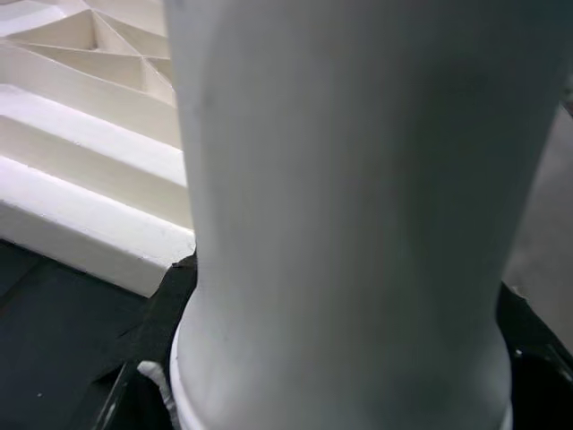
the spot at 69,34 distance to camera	28.1 cm.
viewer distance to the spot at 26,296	17.7 cm.
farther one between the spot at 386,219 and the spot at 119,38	The spot at 119,38.
